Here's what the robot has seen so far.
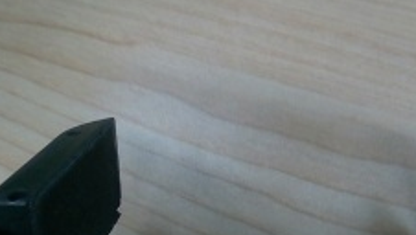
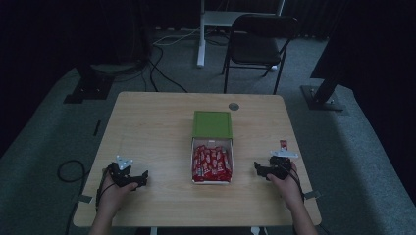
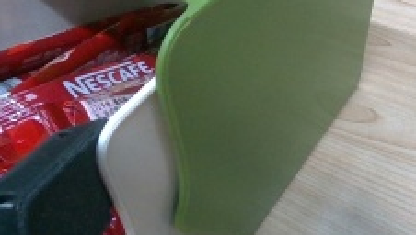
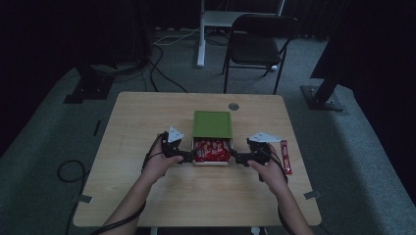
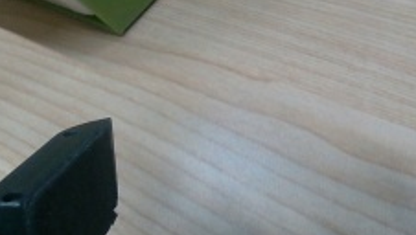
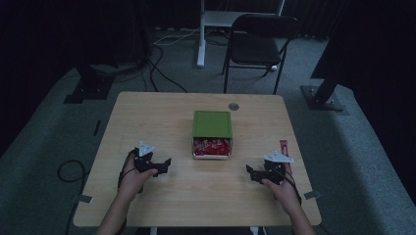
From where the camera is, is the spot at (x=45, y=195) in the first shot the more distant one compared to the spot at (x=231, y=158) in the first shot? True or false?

False.

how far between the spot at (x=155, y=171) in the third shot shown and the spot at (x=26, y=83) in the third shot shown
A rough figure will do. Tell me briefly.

Straight line: 4 in.

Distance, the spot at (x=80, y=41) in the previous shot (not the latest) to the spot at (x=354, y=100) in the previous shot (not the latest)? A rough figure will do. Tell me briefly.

Roughly 5 in.

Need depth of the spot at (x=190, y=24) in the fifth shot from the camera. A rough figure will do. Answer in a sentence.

The depth is 7 in.

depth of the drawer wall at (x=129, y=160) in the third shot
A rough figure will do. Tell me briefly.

Roughly 3 in.

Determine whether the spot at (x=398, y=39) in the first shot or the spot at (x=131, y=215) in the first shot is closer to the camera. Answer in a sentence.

The nearer one is the spot at (x=131, y=215) in the first shot.

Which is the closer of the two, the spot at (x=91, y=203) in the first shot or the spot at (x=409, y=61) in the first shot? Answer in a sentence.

The closer one is the spot at (x=91, y=203) in the first shot.

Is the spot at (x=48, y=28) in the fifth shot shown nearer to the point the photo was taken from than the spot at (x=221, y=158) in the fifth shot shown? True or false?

False.

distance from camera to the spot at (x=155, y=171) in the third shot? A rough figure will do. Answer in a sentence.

It's about 4 in away.

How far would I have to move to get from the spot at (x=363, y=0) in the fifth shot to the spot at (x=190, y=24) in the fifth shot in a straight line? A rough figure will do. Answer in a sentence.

The distance is about 3 in.

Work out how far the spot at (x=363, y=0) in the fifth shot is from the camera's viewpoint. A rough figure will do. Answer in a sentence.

The depth is 7 in.

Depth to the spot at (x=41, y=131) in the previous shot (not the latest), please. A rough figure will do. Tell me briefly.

Around 6 in.

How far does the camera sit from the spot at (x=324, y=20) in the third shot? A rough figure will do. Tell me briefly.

6 in from the camera.

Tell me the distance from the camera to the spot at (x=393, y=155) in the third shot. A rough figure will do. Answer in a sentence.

It's about 8 in away.

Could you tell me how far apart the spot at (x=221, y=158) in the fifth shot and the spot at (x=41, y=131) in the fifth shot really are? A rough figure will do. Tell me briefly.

Around 3 in, point to point.

